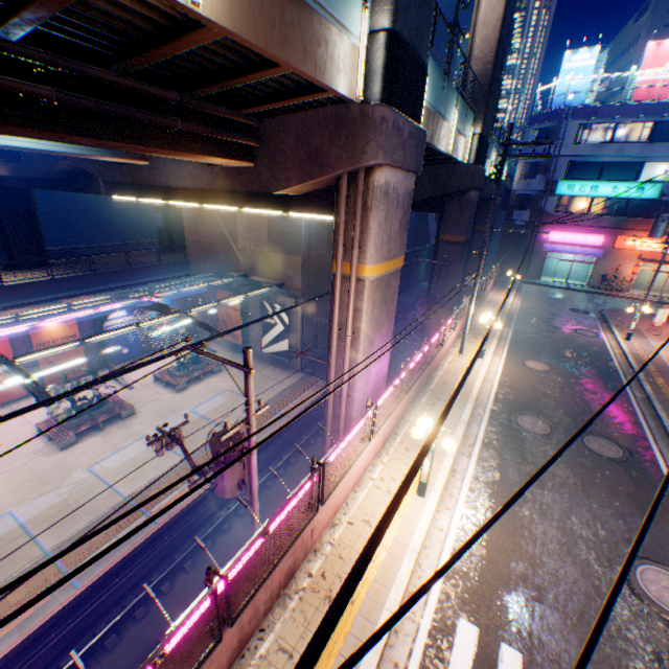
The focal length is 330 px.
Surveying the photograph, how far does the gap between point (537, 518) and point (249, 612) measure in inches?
284

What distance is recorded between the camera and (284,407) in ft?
72.8

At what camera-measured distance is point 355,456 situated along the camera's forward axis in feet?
26.9

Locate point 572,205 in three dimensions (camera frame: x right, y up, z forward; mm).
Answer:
(23417, 12712, 32938)

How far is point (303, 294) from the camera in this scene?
2452 centimetres

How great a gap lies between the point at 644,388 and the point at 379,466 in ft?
44.3

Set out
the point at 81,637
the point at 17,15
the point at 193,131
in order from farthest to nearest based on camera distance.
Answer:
the point at 81,637 > the point at 193,131 > the point at 17,15

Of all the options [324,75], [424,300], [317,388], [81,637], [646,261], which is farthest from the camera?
[646,261]

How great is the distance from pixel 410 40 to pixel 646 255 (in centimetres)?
3459

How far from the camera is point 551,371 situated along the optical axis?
16234mm

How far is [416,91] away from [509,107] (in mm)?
40056

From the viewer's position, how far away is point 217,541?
14719 mm

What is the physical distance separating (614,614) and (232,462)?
27.8 ft

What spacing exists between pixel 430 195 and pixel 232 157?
14913mm

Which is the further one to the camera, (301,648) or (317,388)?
(317,388)

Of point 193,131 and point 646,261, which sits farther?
point 646,261

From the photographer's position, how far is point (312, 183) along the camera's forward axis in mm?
10109

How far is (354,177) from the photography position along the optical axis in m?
9.68

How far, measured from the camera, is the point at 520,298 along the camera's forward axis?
29062mm

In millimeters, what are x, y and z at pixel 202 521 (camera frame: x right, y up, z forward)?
(-6161, -8694, 15586)

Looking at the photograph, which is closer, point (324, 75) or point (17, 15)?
point (17, 15)

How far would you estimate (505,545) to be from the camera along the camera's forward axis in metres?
7.76

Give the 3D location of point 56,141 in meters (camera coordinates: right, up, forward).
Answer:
(-6.42, 4.46, 7.73)
